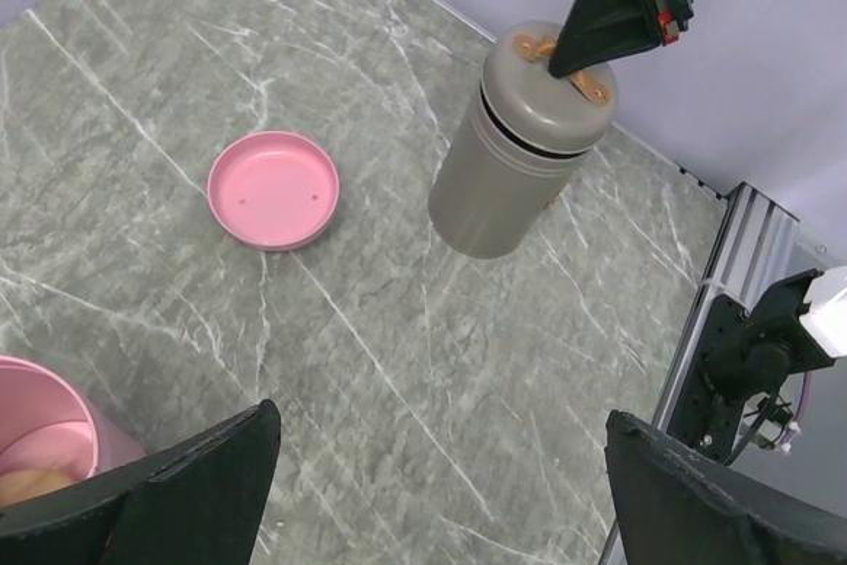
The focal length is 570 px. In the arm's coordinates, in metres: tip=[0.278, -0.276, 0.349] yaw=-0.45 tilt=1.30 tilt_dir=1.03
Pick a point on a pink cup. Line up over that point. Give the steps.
Pink cup: pixel (50, 425)
Going straight down, the gripper lands at: (329, 537)
Gap right in the image ≈ -0.204 m
Gap up in the image ≈ 0.066 m
Image right, in the arm's axes = (cos(yaw), sin(yaw)) = (cos(-0.45), sin(-0.45)) = (0.900, -0.435)
Image up, in the arm's axes = (-sin(yaw), cos(yaw)) = (0.435, 0.900)
Move = gap right × image right + gap up × image up = -0.204 × (0.900, -0.435) + 0.066 × (0.435, 0.900) = (-0.155, 0.148) m
New position = tip + move = (0.278, -0.276) + (-0.155, 0.148) = (0.123, -0.128) m
Distance to move = √((-0.155)² + 0.148²) = 0.214 m
Lined up before the move (within 0.02 m)? 0.214 ≥ 0.02, so no
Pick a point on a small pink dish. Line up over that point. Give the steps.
Small pink dish: pixel (272, 182)
Going straight down, the gripper lands at: (329, 537)
Gap right in the image ≈ -0.084 m
Gap up in the image ≈ 0.305 m
Image right, in the arm's axes = (cos(yaw), sin(yaw)) = (cos(-0.45), sin(-0.45)) = (0.900, -0.435)
Image up, in the arm's axes = (-sin(yaw), cos(yaw)) = (0.435, 0.900)
Move = gap right × image right + gap up × image up = -0.084 × (0.900, -0.435) + 0.305 × (0.435, 0.900) = (0.057, 0.311) m
New position = tip + move = (0.278, -0.276) + (0.057, 0.311) = (0.335, 0.035) m
Distance to move = √(0.057² + 0.311²) = 0.316 m
Lined up before the move (within 0.02 m)? 0.316 ≥ 0.02, so no
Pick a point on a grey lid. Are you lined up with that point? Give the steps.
Grey lid: pixel (542, 108)
Going straight down, the gripper lands at: (329, 537)
Gap right in the image ≈ 0.105 m
Gap up in the image ≈ 0.282 m
Image right, in the arm's axes = (cos(yaw), sin(yaw)) = (cos(-0.45), sin(-0.45)) = (0.900, -0.435)
Image up, in the arm's axes = (-sin(yaw), cos(yaw)) = (0.435, 0.900)
Move = gap right × image right + gap up × image up = 0.105 × (0.900, -0.435) + 0.282 × (0.435, 0.900) = (0.217, 0.208) m
New position = tip + move = (0.278, -0.276) + (0.217, 0.208) = (0.495, -0.068) m
Distance to move = √(0.217² + 0.208²) = 0.301 m
Lined up (within 0.02 m)? 0.301 ≥ 0.02, so no
